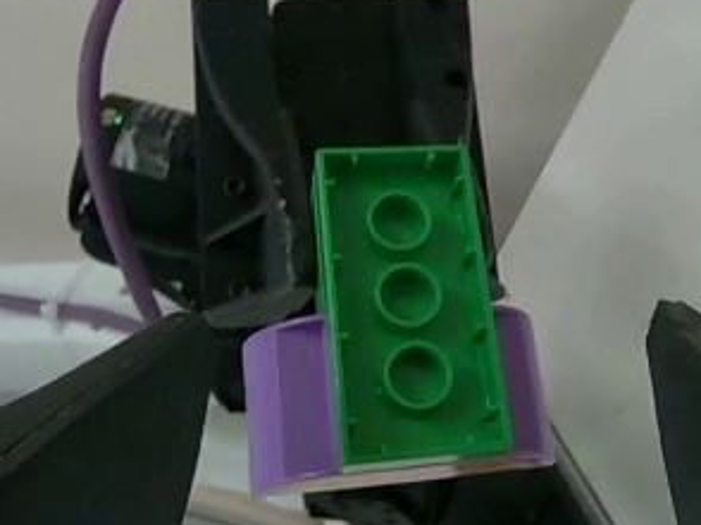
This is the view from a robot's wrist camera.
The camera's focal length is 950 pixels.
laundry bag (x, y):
Not visible
